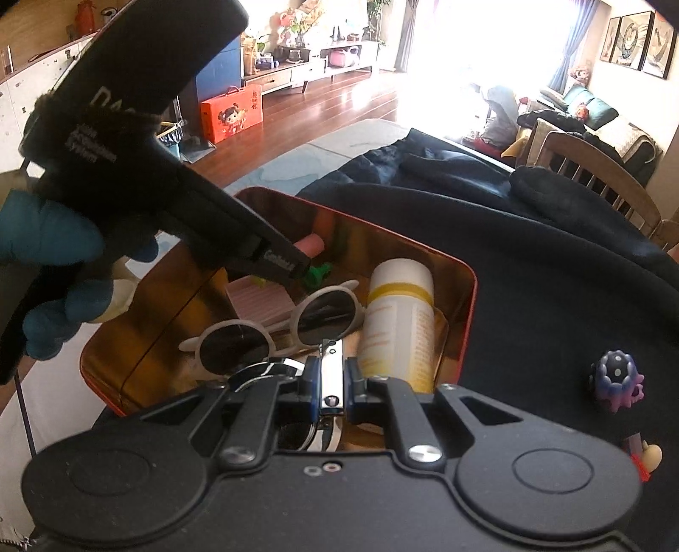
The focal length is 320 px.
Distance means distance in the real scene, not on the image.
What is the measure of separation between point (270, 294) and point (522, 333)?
212mm

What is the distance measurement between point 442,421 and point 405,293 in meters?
0.118

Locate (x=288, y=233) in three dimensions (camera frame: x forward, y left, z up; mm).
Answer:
(250, 36, 46)

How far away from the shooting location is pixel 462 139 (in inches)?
90.86

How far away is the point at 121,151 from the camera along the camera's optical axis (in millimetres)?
69

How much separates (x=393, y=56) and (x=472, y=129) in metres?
2.318

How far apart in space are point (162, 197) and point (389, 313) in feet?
0.442

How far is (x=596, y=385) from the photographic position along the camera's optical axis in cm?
18.7

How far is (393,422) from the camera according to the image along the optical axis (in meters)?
0.071

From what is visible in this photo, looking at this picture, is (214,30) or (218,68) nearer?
(214,30)

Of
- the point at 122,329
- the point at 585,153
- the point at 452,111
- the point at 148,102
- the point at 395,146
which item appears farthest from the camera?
the point at 452,111

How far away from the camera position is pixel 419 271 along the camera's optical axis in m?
0.201

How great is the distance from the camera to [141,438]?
0.055 m

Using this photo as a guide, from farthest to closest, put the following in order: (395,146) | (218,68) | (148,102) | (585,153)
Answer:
(218,68), (585,153), (395,146), (148,102)

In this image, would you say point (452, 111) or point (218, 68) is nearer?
point (218, 68)

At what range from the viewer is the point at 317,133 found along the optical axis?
6.892ft

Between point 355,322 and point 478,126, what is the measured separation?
2661 mm

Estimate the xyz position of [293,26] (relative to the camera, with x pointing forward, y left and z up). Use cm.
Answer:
(217.3, 37.9, 246.0)

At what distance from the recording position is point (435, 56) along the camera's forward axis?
10.844 feet

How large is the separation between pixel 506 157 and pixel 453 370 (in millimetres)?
2056

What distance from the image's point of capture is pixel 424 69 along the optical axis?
3.518m

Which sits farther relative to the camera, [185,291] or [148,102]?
[185,291]

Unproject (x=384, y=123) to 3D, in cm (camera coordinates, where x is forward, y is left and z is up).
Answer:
(47.5, -8.6, 28.1)
